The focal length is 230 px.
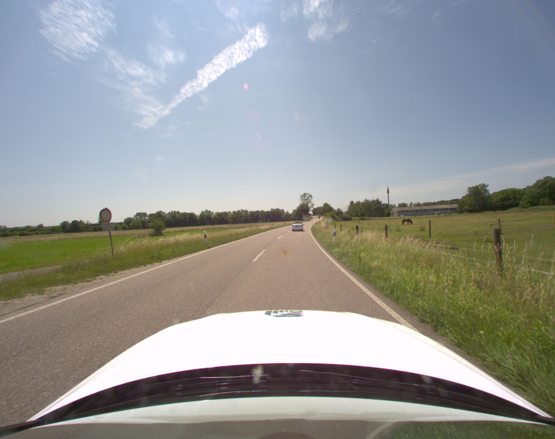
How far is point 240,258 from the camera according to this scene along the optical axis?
33.1 feet

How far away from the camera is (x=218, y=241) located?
17.2 meters

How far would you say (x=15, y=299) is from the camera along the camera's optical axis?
531cm

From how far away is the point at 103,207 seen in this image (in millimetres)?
9818

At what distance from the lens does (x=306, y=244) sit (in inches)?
602

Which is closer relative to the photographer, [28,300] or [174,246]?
[28,300]

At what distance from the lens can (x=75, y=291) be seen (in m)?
5.42

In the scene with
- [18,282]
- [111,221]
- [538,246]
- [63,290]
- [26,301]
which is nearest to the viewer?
[26,301]

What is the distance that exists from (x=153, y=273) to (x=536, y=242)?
20.4 meters

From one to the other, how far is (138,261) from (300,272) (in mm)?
6683

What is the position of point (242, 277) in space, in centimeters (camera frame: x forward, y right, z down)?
(662, -100, 161)

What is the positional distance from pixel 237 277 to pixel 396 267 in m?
4.61

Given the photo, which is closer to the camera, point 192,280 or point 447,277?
point 447,277

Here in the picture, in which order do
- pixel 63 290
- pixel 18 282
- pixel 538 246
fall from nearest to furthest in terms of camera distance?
pixel 63 290
pixel 18 282
pixel 538 246

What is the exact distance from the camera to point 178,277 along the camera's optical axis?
6725mm

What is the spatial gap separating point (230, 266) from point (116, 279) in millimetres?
3255

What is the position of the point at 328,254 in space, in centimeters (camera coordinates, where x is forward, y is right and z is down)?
(1076, 238, 160)

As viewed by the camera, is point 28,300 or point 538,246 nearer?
point 28,300

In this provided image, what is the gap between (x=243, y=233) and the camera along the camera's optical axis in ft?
90.4

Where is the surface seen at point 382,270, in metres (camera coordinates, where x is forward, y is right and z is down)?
(5.68, 2.58, 1.24)

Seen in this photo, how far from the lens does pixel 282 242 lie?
1715 cm

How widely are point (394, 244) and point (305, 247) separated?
5.05 m

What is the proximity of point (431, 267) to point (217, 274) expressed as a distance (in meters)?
5.93
